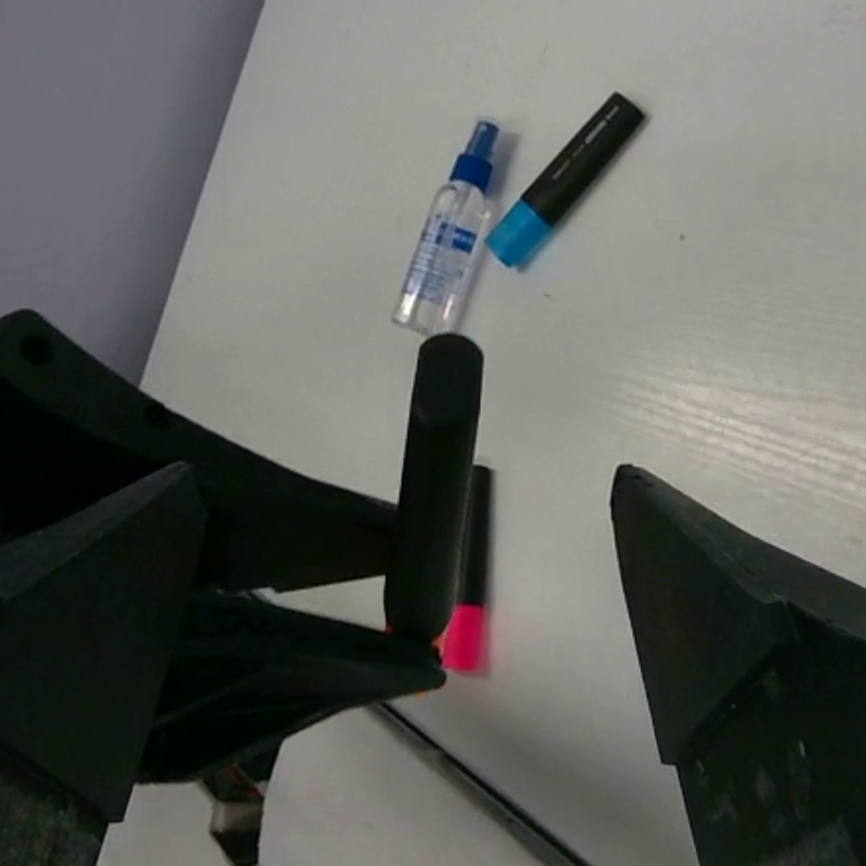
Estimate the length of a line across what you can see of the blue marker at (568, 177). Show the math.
True size ≈ 10.5 cm
Opposite edges: (498, 260), (633, 103)
Size in pixels = sqrt((633 - 498)^2 + (260 - 103)^2) = 207 px
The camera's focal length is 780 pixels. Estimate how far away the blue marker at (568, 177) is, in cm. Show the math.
Depth = focal length * true size / size in pixels = 780 * 10.5 / 207 = 39.6 cm
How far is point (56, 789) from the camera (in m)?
0.094
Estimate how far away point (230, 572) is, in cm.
21.2
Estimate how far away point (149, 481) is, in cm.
13.2
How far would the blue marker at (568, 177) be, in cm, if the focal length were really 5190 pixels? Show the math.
Depth = focal length * true size / size in pixels = 5190 * 10.5 / 207 = 263.3 cm
